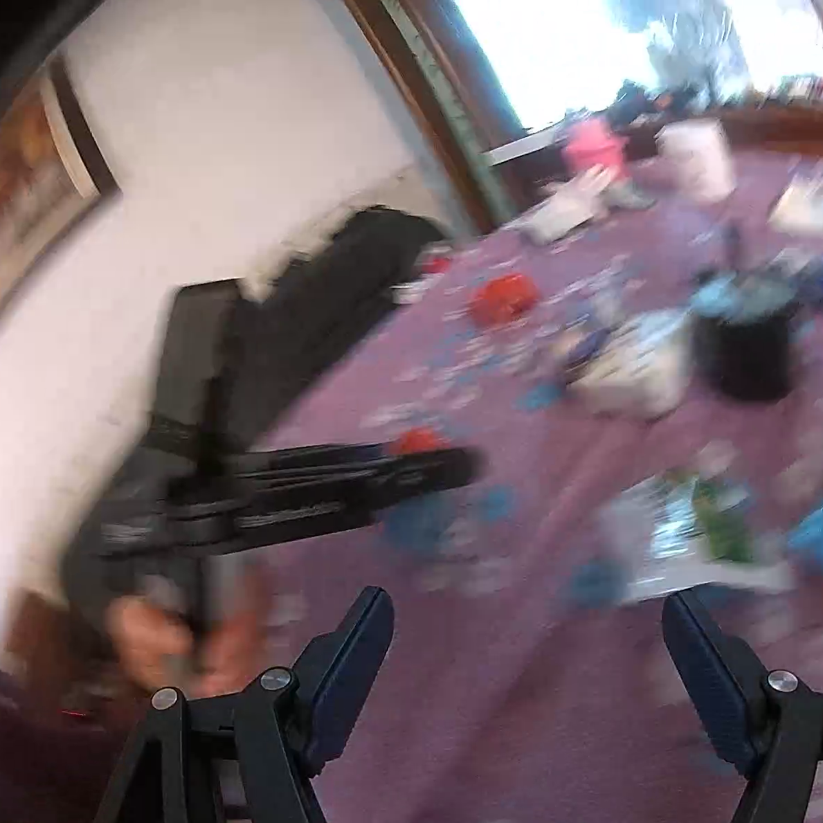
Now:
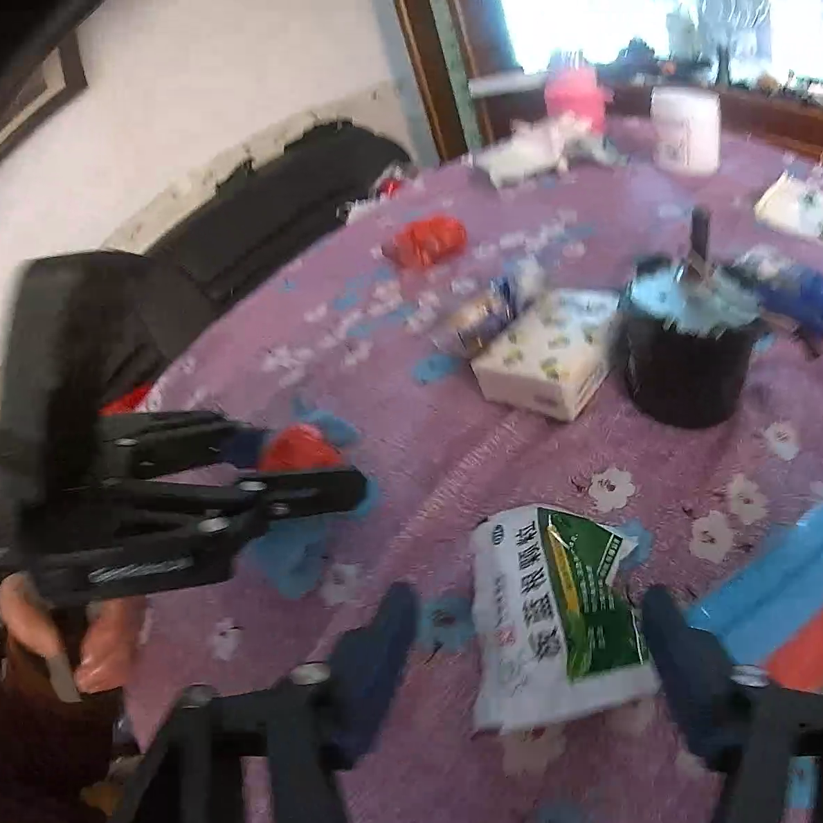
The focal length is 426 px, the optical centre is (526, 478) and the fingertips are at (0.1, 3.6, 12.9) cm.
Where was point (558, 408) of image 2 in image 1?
[657, 403]
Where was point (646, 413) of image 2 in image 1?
[727, 396]
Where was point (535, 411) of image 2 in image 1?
[635, 414]
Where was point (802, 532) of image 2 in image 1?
out of view
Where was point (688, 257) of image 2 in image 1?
[732, 266]
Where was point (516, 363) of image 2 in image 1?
[614, 375]
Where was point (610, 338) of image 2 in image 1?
[688, 337]
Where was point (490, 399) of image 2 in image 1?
[593, 413]
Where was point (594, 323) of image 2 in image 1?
[670, 332]
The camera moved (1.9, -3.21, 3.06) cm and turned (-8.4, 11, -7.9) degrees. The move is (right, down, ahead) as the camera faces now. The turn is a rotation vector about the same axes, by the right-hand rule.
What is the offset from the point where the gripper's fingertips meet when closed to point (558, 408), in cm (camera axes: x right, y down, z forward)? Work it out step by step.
Same point in image 1: (657, 403)
Lens distortion: small
Corrected for the turn = (657, 403) rotated by (8.4, -11, 7.9) degrees = (588, 354)
Shift in y = 354 - 408 = -54 px
Pixels from centre = 354 - 478 = -124 px
Depth = (focal length * move down - pixels from centre * move ahead) / shift = (426 * (-3.21) - (-124) * 3.06) / (-54) = (-1367.46 - (-379.44)) / (-54) = -988.02 / (-54) = 18.3 cm
Right of the camera = (x - centre x) * depth / focal length = (558 - 526) * 18.3 / 426 = 1.4 cm
Down from the camera = (y - centre y) * depth / focal length = (408 - 478) * 18.3 / 426 = -3.0 cm
Offset = (right, down, depth) - fingertips = (1.4, -3.0, 18.3) - (0.1, 3.6, 12.9) = (1.3, -6.6, 5.4) cm
Would closing now pinch that exact spot? no
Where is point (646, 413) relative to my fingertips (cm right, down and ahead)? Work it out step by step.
Same point in image 1: (727, 396)
Lens distortion: too large to triangulate
Depth ≈ 18.5 cm
Right of the camera ≈ 5.4 cm
Down from the camera ≈ -2.9 cm
Offset = (right, down, depth) - fingertips = (5.4, -2.9, 18.5) - (0.1, 3.6, 12.9) = (5.3, -6.5, 5.6) cm
Would closing now pinch that exact spot? no
